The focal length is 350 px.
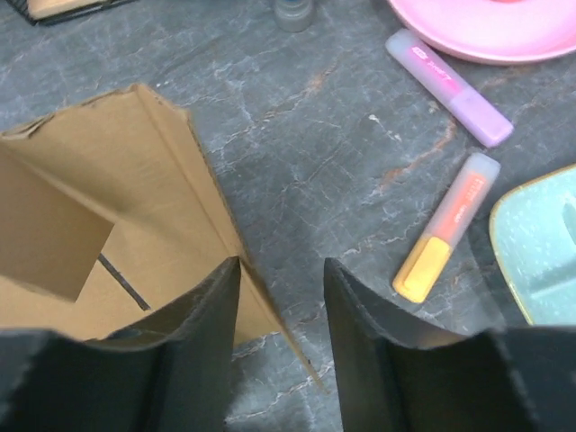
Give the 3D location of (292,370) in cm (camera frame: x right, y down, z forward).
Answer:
(0.4, 10.7, 24.5)

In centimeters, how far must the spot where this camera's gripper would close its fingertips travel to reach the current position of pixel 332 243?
11.8

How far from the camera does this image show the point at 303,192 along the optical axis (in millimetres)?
271

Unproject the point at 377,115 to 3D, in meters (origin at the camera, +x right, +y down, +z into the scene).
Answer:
(0.073, -0.081, 0.279)

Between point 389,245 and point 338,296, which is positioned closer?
point 338,296

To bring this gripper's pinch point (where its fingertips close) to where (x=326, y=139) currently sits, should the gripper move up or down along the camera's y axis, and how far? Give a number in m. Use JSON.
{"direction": "up", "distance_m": 0.082}

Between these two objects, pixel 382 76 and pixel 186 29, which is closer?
pixel 382 76

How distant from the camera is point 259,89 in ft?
0.961

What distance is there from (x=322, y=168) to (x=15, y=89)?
0.286 meters

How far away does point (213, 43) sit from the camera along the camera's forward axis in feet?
1.004

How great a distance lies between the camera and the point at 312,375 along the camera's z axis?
24.1cm

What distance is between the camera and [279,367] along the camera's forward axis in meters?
0.246

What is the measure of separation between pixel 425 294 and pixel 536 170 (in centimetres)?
12.9

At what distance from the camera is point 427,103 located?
0.278m

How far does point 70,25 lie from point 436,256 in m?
0.375

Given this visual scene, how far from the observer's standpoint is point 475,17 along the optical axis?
0.278 m

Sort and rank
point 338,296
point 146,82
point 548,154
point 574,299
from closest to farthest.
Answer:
point 338,296 → point 574,299 → point 548,154 → point 146,82

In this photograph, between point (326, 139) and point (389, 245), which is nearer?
point (389, 245)

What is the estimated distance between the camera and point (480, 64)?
0.917 ft

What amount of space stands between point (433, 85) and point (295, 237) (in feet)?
0.518

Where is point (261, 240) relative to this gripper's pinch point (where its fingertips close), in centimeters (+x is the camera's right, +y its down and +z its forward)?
(-1.7, -0.3, 11.7)

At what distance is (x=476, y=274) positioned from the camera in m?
0.248

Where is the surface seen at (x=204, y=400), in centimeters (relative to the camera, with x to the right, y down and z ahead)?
(-1.9, 4.2, 8.0)

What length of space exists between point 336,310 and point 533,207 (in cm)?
19.6

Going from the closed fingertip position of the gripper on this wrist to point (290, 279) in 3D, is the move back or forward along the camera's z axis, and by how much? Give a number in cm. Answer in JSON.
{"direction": "forward", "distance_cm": 10.9}

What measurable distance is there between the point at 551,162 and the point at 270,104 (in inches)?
8.61

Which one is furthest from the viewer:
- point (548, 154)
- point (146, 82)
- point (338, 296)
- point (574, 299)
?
point (146, 82)
